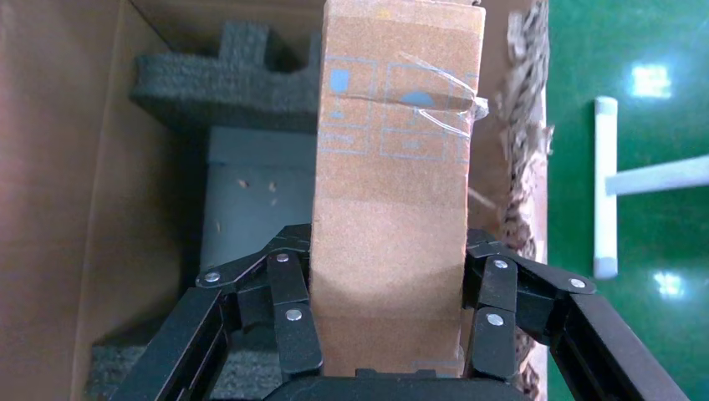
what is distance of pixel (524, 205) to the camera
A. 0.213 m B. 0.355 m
A
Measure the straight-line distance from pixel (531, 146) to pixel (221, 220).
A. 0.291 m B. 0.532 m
A
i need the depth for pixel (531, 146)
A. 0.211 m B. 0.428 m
A
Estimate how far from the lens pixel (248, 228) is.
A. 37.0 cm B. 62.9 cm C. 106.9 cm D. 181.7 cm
A
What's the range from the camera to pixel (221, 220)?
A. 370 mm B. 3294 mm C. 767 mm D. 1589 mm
A
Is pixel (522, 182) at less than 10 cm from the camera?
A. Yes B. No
B
